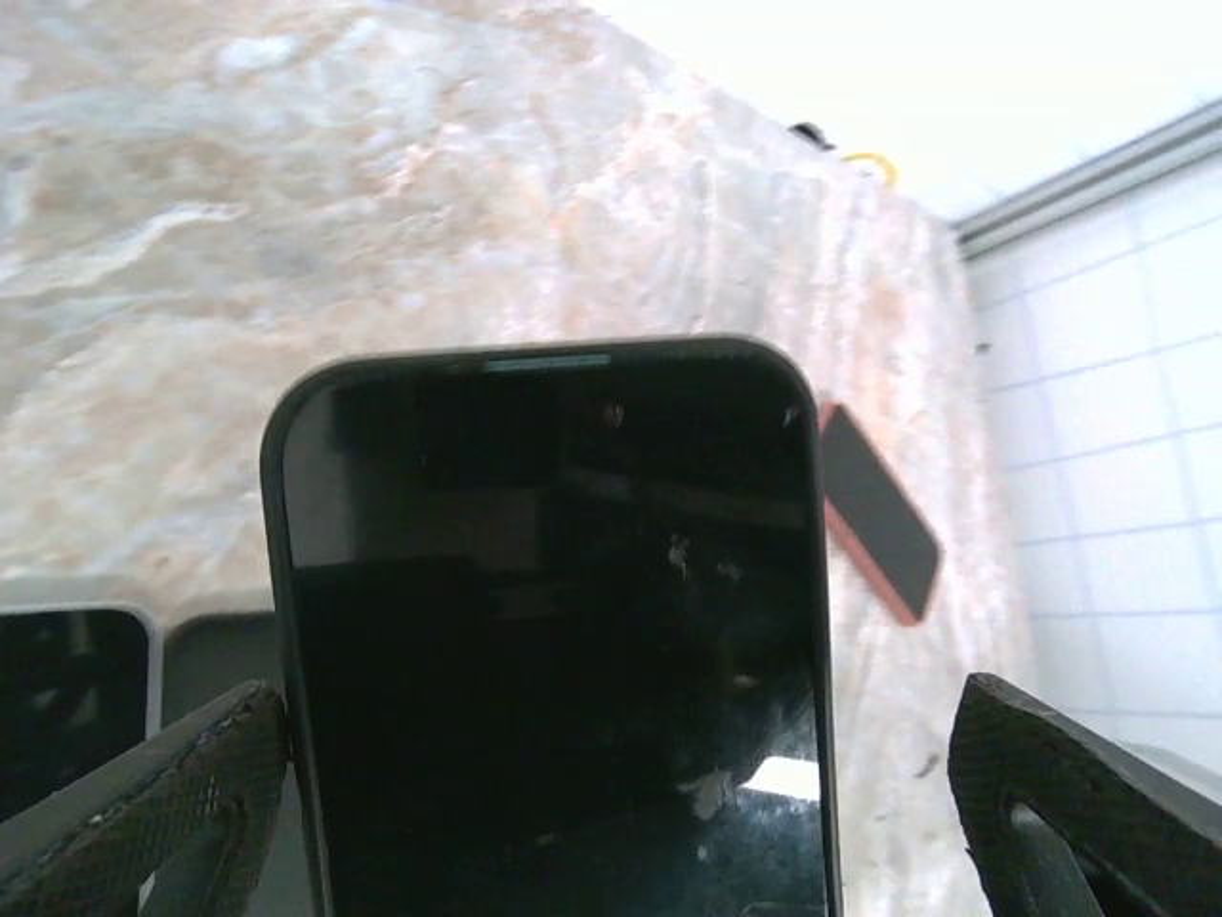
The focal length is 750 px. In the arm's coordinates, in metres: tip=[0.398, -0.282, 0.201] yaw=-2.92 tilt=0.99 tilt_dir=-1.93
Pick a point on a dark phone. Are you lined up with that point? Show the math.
Dark phone: pixel (548, 574)
Going straight down, the gripper lands at: (588, 718)
Offset right in the image ≈ -0.008 m
Offset up in the image ≈ 0.018 m
Image right, in the arm's axes = (cos(yaw), sin(yaw)) = (cos(-2.92), sin(-2.92)) = (-0.976, -0.220)
Image up, in the arm's axes = (-sin(yaw), cos(yaw)) = (0.220, -0.976)
Move = offset right × image right + offset up × image up = -0.008 × (-0.976, -0.220) + 0.018 × (0.220, -0.976) = (0.012, -0.016) m
Target = tip + move = (0.398, -0.282) + (0.012, -0.016) = (0.410, -0.298) m
Distance to move = √(0.012² + (-0.016)²) = 0.02000 m
Lined up (within 0.02 m)? 0.02000 ≥ 0.02, so no
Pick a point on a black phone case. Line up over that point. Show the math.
Black phone case: pixel (461, 362)
Going straight down, the gripper lands at: (588, 718)
Offset right in the image ≈ -0.024 m
Offset up in the image ≈ 0.043 m
Image right, in the arm's axes = (cos(yaw), sin(yaw)) = (cos(-2.92), sin(-2.92)) = (-0.976, -0.220)
Image up, in the arm's axes = (-sin(yaw), cos(yaw)) = (0.220, -0.976)
Move = offset right × image right + offset up × image up = -0.024 × (-0.976, -0.220) + 0.043 × (0.220, -0.976) = (0.033, -0.037) m
Target = tip + move = (0.398, -0.282) + (0.033, -0.037) = (0.431, -0.319) m
Distance to move = √(0.033² + (-0.037)²) = 0.050 m
Lined up before moving (within 0.02 m)? 0.050 ≥ 0.02, so no
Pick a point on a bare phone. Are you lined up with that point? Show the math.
Bare phone: pixel (875, 524)
Going straight down, the gripper lands at: (588, 718)
Offset right in the image ≈ 0.363 m
Offset up in the image ≈ 0.104 m
Image right, in the arm's axes = (cos(yaw), sin(yaw)) = (cos(-2.92), sin(-2.92)) = (-0.976, -0.220)
Image up, in the arm's axes = (-sin(yaw), cos(yaw)) = (0.220, -0.976)
Move = offset right × image right + offset up × image up = 0.363 × (-0.976, -0.220) + 0.104 × (0.220, -0.976) = (-0.331, -0.181) m
Target = tip + move = (0.398, -0.282) + (-0.331, -0.181) = (0.067, -0.463) m
Distance to move = √((-0.331)² + (-0.181)²) = 0.377 m
Lined up (within 0.02 m)? 0.377 ≥ 0.02, so no
